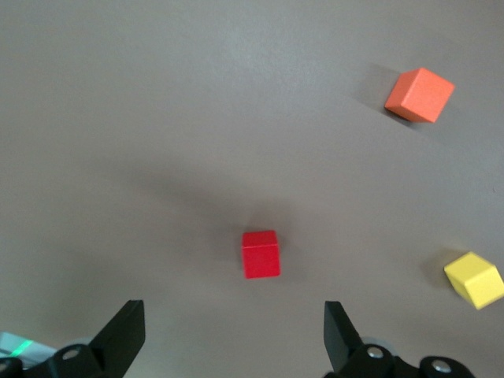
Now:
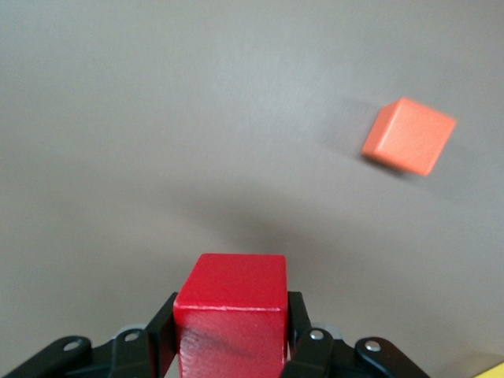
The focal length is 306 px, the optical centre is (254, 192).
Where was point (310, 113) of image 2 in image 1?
[350, 75]
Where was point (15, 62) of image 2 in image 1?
[111, 18]
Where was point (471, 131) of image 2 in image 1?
[459, 94]
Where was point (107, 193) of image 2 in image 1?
[187, 133]
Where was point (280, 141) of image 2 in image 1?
[327, 95]
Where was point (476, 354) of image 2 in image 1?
[445, 251]
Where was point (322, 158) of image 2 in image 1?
[356, 110]
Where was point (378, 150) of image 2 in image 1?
[403, 104]
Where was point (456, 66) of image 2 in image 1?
[455, 45]
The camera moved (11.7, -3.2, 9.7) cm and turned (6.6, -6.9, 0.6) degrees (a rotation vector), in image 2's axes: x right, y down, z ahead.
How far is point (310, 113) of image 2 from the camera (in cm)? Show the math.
Match in image 1: (350, 75)
Lens distortion: small
Without the rotation = (350, 75) rotated by (-6.6, 6.9, -0.6) degrees = (387, 108)
Parallax in x = 387 - 310 = 77 px
Pixels from centre = 387 - 254 = 133 px
Depth = (focal length * move right - pixels from centre * move ahead) / parallax = (306 * 11.7 - 133 * 9.7) / 77 = (3580.2 - 1290.1) / 77 = 2290.1 / 77 = 29.7 cm
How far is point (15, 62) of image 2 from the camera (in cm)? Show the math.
Match in image 1: (111, 18)
Lens distortion: small
Without the rotation = (111, 18) rotated by (-6.6, 6.9, -0.6) degrees = (159, 70)
Parallax in x = 159 - 15 = 144 px
Pixels from centre = 159 - 254 = -95 px
Depth = (focal length * move right - pixels from centre * move ahead) / parallax = (306 * 11.7 - (-95) * 9.7) / 144 = (3580.2 - (-921.5)) / 144 = 4501.7 / 144 = 31.3 cm
